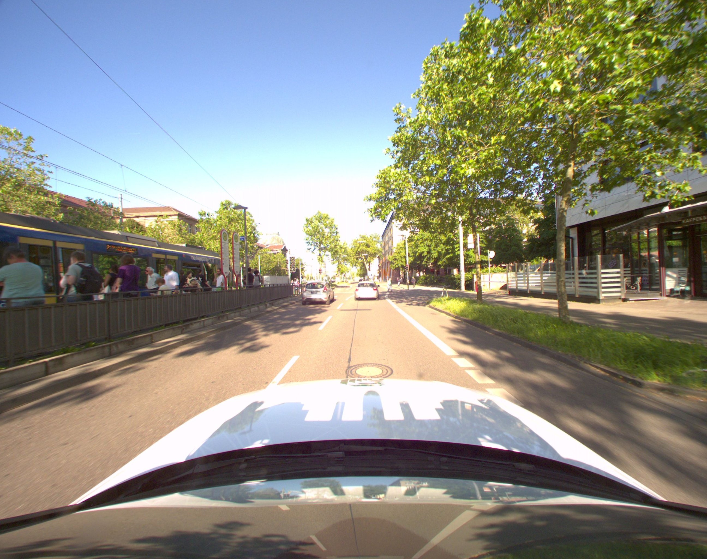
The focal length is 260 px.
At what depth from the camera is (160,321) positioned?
6.52m

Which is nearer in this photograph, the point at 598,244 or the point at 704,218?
the point at 704,218

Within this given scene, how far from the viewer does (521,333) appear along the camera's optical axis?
20.4ft

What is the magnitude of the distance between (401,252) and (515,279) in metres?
38.5

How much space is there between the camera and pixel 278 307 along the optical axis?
1370 centimetres

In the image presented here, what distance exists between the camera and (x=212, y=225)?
33.0 metres

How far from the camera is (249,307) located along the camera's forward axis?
11.6 metres

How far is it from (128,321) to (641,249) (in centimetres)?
1987

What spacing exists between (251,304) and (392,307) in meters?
7.13

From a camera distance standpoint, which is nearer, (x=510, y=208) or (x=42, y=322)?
(x=42, y=322)

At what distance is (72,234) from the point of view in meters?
8.19

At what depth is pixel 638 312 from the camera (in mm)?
8673

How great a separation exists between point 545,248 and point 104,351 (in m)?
36.0

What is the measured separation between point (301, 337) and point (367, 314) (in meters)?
4.86

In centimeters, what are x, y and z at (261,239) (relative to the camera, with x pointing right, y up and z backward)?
(-1376, 543, -3770)

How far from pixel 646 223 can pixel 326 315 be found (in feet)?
49.2

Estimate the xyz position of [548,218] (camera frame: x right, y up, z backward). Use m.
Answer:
(21.60, 6.66, -29.98)

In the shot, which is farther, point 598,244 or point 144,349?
point 598,244

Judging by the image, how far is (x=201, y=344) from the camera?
6.34 m

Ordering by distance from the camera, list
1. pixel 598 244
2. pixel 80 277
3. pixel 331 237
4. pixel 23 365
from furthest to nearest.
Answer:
pixel 331 237 > pixel 598 244 > pixel 80 277 > pixel 23 365

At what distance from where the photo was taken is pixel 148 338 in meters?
5.94

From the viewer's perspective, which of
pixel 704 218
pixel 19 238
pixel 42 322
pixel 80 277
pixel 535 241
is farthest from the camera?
pixel 535 241

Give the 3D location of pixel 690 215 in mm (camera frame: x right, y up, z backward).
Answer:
(12279, 2266, -9771)
